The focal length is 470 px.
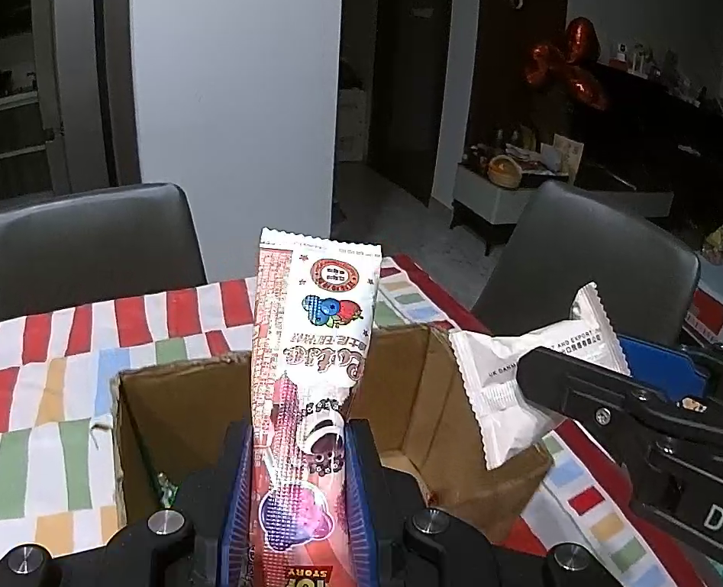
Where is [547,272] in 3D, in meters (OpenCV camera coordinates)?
(0.347, -0.042, 0.827)

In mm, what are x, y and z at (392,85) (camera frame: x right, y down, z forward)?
(260, -1497, 3164)

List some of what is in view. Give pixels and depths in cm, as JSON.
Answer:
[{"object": "open cardboard box", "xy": [150, 407], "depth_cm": 28.0}, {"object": "white packet", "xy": [509, 400], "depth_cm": 15.7}]

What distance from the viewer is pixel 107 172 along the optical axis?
48.37 inches

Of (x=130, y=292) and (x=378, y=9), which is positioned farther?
(x=378, y=9)

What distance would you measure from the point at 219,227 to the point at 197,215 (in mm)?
84

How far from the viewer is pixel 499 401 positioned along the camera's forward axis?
0.518 feet

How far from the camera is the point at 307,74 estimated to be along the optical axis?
4.127 feet

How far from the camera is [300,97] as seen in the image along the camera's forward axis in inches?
50.59

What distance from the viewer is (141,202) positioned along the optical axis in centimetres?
66.5

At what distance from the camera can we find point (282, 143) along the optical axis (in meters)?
1.341

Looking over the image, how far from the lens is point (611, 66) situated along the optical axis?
245.3 cm

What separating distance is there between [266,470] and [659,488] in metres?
0.093

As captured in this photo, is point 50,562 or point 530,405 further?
point 530,405

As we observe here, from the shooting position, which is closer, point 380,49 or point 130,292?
point 130,292

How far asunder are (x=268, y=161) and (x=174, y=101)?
1.111 ft

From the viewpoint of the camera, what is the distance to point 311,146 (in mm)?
1387

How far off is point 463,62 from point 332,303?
2629mm
